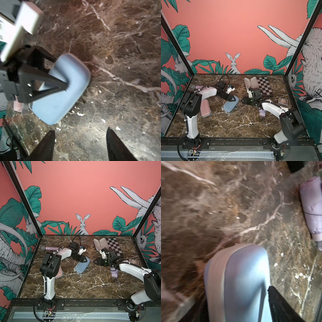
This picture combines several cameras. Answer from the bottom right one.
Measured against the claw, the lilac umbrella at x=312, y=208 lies right.
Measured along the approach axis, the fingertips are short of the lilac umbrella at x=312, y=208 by 175 mm.
